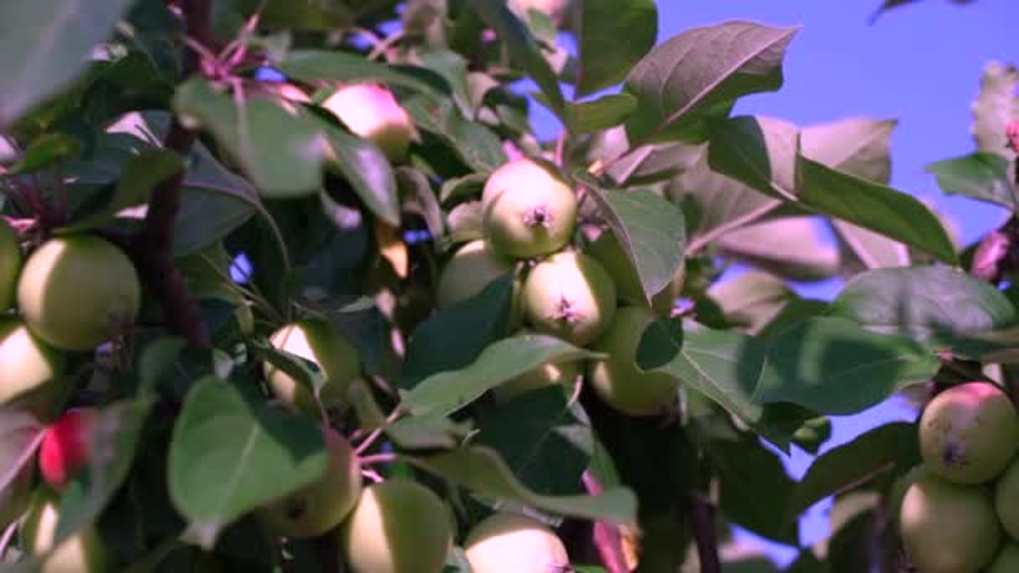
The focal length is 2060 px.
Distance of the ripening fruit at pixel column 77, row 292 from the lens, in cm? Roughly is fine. 67 centimeters
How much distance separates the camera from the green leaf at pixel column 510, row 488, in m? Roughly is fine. 0.64 meters
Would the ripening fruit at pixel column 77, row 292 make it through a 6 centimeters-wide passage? yep
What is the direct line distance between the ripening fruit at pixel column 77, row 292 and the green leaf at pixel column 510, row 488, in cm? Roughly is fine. 16 centimeters
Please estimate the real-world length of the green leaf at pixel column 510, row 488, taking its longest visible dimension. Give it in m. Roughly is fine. 0.07 meters
